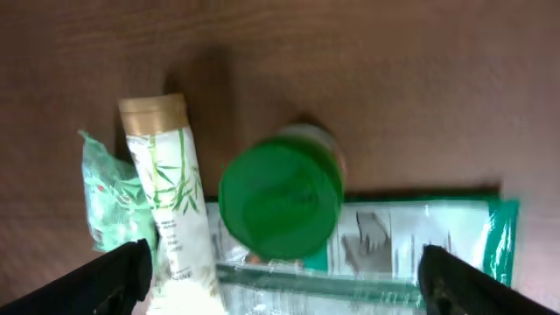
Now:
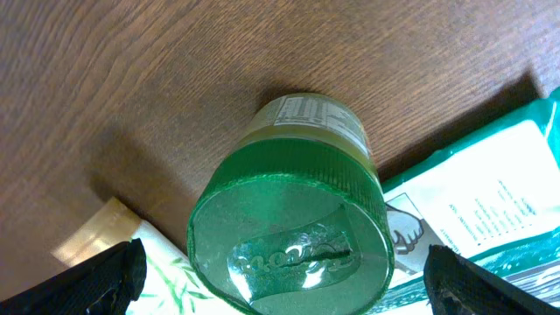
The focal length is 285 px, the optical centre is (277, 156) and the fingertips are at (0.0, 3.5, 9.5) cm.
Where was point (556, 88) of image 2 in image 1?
[509, 198]
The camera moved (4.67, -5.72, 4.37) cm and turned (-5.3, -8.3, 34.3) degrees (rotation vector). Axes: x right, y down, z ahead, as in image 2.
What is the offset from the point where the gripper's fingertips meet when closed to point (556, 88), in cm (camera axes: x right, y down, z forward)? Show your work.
Match in image 1: (509, 198)
Lens distortion: small
Without the rotation = (509, 198) rotated by (5.3, 8.3, -34.3) degrees = (561, 4)
Disparity in y = 4 - 88 = -84 px
Pixels from centre = 4 - 156 = -152 px
Depth = (focal length * move down - pixels from centre * move ahead) / disparity = (285 * (-5.72) - (-152) * 4.37) / (-84) = (-1630.2 - (-664.24)) / (-84) = -965.96 / (-84) = 11.5 cm
Right of the camera: about 11.4 cm
Down from the camera: about -2.8 cm
From the fingertips = (right, down, depth) - fingertips = (11.4, -2.8, 11.5) - (0.0, 3.5, 9.5) = (11.4, -6.3, 2.0) cm
Between the fingers? no
